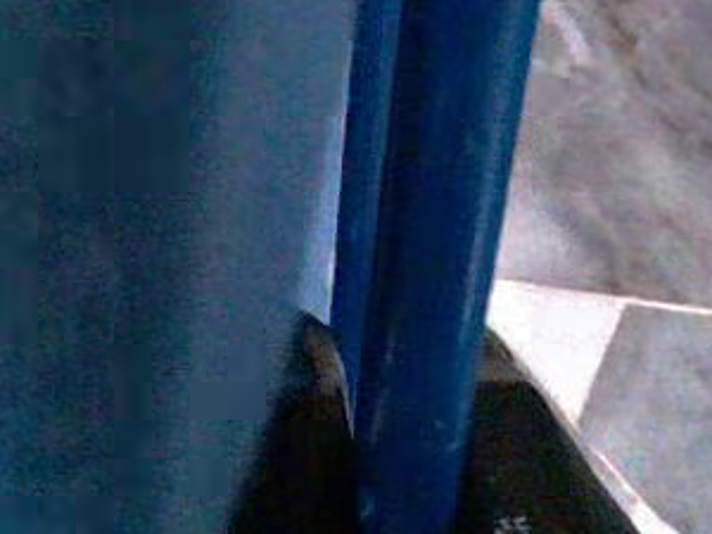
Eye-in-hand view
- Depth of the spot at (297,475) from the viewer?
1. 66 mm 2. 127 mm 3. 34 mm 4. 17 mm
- 1
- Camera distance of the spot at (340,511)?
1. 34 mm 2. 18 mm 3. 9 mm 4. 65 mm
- 4
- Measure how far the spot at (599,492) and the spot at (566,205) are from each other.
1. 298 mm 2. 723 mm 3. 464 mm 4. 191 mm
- 2
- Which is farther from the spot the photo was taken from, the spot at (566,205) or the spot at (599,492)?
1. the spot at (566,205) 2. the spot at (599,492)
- 1
